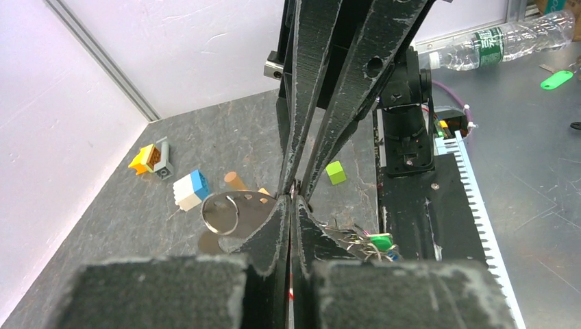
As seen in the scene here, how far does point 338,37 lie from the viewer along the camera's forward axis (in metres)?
0.142

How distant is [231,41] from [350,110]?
2.323 feet

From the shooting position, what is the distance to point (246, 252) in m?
0.082

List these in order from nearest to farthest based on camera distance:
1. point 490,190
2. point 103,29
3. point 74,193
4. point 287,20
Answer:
point 287,20 < point 490,190 < point 74,193 < point 103,29

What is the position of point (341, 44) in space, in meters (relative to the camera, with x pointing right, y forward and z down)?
(0.023, 0.145, -0.059)

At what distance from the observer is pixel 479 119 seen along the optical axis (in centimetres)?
47.7

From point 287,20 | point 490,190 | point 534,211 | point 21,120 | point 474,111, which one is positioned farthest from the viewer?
point 21,120

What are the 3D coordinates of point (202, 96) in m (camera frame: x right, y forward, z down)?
(-0.283, 0.903, -0.209)

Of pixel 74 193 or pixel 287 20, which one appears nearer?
pixel 287 20

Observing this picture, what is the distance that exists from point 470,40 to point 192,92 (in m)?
0.724

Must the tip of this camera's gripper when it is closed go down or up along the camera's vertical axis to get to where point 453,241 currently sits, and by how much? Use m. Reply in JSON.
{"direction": "down", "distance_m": 0.075}

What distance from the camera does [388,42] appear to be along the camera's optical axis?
0.133 meters

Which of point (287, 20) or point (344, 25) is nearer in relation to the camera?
point (344, 25)

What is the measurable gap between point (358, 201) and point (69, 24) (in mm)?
859

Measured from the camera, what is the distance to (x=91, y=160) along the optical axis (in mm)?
782

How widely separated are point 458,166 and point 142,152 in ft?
2.315

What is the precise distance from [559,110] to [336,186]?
1.138 feet

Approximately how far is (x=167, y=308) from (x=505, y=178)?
1.536 feet

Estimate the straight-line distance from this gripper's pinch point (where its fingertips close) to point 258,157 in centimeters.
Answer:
47.8

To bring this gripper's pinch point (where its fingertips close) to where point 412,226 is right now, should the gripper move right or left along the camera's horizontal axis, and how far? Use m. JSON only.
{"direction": "right", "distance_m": 0.159}

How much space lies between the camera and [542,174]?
37.9 cm

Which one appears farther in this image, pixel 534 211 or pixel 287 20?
pixel 534 211

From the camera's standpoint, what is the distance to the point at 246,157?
24.99 inches

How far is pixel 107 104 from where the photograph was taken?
84.9 cm

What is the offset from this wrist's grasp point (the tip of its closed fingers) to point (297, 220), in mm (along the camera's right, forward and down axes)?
(3, -40, 2)

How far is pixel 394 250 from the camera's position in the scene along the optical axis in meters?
0.380

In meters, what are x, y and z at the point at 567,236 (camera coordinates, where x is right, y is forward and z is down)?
(0.300, 0.323, 0.078)
